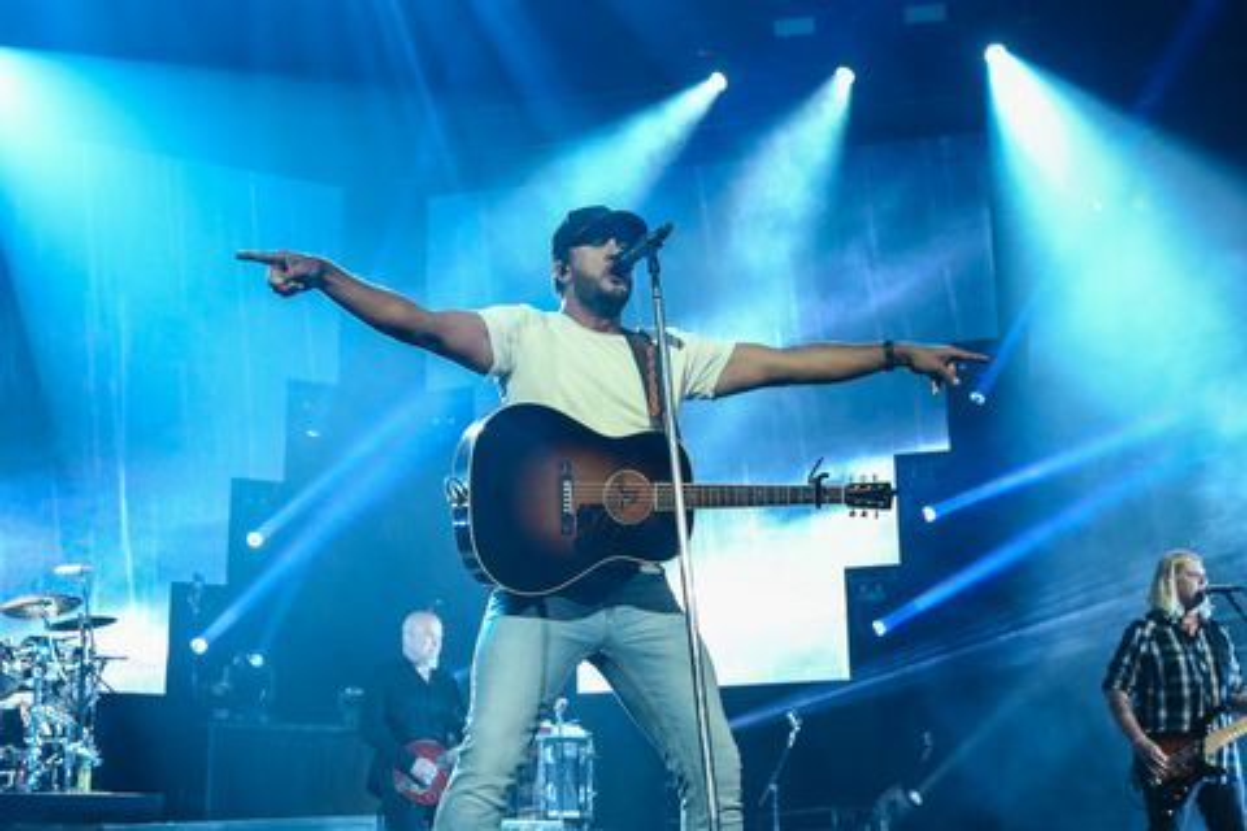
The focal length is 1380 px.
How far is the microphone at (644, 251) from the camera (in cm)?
376.1
